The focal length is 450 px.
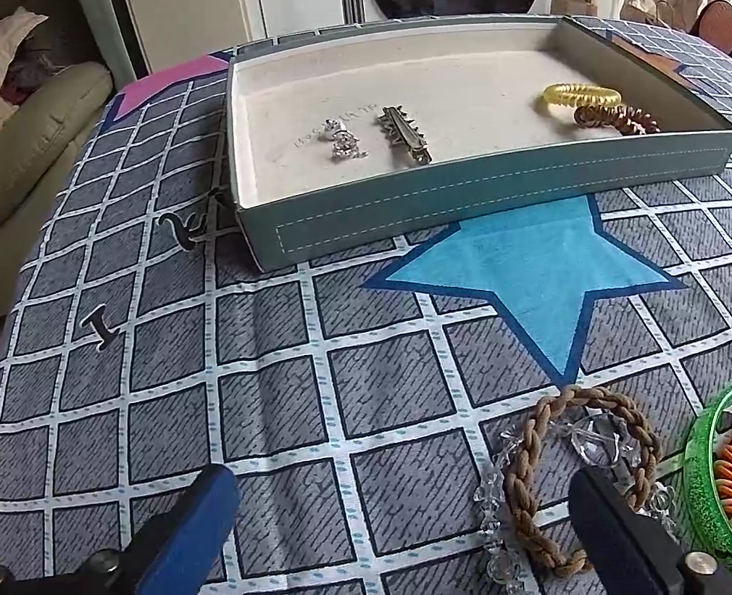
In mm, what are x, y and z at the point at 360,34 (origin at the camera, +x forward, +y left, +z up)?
(308, 8, 207)

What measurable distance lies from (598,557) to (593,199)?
0.179m

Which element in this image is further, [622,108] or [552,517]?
[622,108]

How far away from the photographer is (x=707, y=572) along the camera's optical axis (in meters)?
0.051

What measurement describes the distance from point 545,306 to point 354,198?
85mm

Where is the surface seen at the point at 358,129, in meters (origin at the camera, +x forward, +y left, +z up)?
(0.256, 0.006, 0.101)

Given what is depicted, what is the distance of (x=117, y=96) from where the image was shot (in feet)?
1.279

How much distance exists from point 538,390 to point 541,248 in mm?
70

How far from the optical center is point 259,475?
0.442ft

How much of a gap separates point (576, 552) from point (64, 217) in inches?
13.30

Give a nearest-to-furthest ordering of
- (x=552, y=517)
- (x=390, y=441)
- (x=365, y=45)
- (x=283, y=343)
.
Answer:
(x=552, y=517), (x=390, y=441), (x=283, y=343), (x=365, y=45)

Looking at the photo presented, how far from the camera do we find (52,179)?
0.708 metres

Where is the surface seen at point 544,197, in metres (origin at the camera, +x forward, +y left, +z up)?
(0.199, -0.084, 0.050)

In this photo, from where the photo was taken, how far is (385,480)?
0.129m

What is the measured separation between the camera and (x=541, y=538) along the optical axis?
0.347ft

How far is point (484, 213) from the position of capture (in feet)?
0.654

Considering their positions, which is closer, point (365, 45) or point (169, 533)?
point (169, 533)

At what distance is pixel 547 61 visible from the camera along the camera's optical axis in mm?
325

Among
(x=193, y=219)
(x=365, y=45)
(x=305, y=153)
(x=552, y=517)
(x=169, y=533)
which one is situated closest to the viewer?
(x=169, y=533)

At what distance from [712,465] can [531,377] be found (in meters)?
0.075

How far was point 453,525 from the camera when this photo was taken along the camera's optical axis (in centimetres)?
11.7

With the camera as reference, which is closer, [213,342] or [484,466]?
[484,466]

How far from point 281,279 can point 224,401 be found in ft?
0.195
